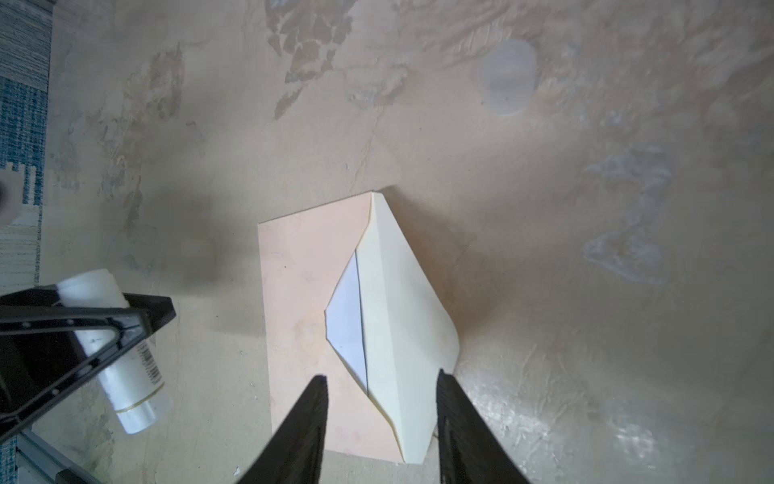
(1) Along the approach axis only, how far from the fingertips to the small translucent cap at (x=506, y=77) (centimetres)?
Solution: 11.1 centimetres.
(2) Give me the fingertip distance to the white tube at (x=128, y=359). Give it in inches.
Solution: 6.4 inches.
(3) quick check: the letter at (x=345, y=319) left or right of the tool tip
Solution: Left.
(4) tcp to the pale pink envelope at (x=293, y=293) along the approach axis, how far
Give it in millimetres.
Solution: 111 millimetres.
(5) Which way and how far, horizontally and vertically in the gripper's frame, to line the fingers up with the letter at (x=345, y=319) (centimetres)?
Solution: Left: 2.4 centimetres, then down: 4.5 centimetres.
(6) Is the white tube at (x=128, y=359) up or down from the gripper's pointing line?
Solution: Down.
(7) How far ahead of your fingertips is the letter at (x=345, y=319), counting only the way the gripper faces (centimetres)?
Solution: 8.4 centimetres.
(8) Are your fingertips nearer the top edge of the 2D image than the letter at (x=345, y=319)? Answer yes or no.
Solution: No.
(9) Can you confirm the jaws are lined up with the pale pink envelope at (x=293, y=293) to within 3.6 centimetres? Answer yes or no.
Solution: No.
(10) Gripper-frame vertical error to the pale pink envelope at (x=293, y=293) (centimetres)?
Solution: Down: 4.3 centimetres.
